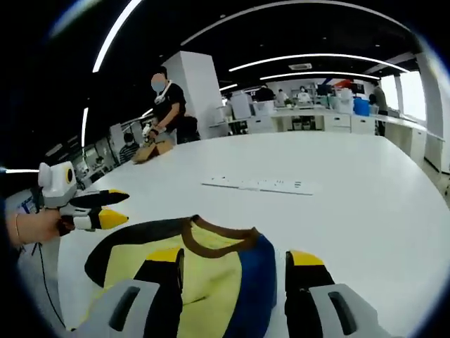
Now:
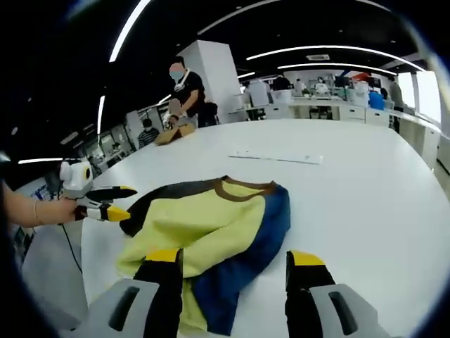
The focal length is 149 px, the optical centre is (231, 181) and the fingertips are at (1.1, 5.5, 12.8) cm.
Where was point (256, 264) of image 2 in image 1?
out of view
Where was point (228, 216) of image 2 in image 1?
[198, 282]
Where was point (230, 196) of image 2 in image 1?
[200, 247]
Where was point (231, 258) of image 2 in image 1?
out of view
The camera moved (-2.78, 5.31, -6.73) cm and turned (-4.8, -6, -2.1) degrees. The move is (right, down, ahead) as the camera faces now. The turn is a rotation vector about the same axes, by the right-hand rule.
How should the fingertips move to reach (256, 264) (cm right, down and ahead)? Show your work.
In image 1: out of view, so can't triangulate
Estimated depth ≈ 14.3 cm
Right of the camera ≈ 2.8 cm
Down from the camera ≈ 9.0 cm
Offset = (right, down, depth) - fingertips = (2.8, 9.0, 14.3) - (1.1, 5.5, 12.8) = (1.7, 3.5, 1.5) cm
Between the fingers? no
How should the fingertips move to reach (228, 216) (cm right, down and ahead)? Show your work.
In image 1: (198, 282)
Lens distortion: too large to triangulate
Estimated depth ≈ 22.0 cm
Right of the camera = (x - centre x) * depth / focal length = (228 - 231) * 22.0 / 149 = -0.4 cm
Down from the camera = (y - centre y) * depth / focal length = (216 - 181) * 22.0 / 149 = 5.2 cm
Offset = (right, down, depth) - fingertips = (-0.4, 5.2, 22.0) - (1.1, 5.5, 12.8) = (-1.5, -0.3, 9.2) cm
Between the fingers? no
